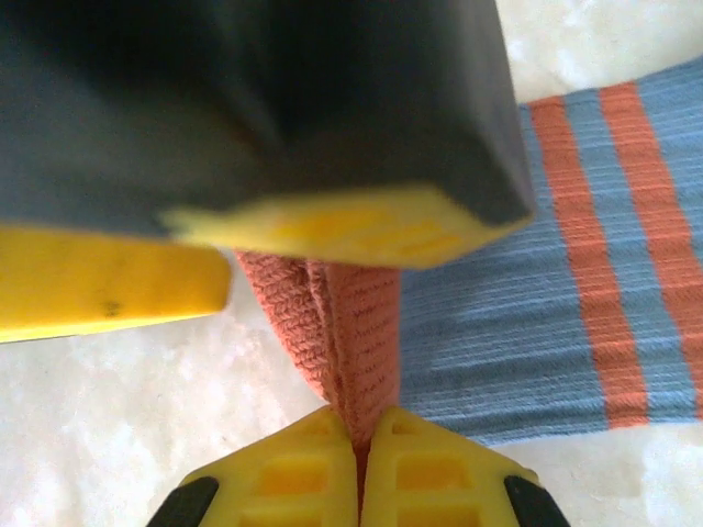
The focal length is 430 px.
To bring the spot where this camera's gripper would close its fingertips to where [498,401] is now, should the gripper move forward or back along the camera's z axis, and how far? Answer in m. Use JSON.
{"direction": "forward", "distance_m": 0.030}

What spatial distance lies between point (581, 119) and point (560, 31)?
28 millimetres

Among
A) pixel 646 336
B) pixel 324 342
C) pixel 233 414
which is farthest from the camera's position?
pixel 233 414

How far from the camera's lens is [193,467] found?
141 millimetres

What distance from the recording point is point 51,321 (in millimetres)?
79

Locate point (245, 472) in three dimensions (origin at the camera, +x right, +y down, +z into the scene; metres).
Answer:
(-0.016, 0.031, 0.065)

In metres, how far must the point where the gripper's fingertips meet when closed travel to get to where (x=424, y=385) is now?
0.040

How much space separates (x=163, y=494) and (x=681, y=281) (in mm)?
170

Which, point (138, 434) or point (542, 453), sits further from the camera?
point (138, 434)

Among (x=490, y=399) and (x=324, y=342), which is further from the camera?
(x=490, y=399)

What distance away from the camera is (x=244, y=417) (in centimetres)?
13.9

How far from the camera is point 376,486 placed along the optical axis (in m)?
0.061

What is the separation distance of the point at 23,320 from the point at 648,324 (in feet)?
0.476

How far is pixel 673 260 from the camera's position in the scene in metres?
0.116

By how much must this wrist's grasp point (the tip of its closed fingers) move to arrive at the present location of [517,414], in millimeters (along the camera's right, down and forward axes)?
(46, 6, 28)

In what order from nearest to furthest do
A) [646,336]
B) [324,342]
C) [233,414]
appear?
1. [324,342]
2. [646,336]
3. [233,414]

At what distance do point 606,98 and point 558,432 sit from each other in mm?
96

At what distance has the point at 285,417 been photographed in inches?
5.35

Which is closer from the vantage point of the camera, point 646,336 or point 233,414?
point 646,336

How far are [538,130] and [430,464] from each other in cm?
10.1

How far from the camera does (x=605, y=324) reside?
4.68 inches

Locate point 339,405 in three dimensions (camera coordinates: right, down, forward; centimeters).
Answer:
(-0.2, 2.6, 8.0)

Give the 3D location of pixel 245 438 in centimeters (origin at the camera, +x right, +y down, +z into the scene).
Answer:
(-3.4, 5.5, 13.8)

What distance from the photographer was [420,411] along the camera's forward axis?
0.127 meters

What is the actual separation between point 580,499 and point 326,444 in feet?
0.281

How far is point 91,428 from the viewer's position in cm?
15.0

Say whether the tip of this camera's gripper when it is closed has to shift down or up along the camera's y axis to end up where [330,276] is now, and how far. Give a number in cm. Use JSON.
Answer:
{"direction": "up", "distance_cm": 3.4}
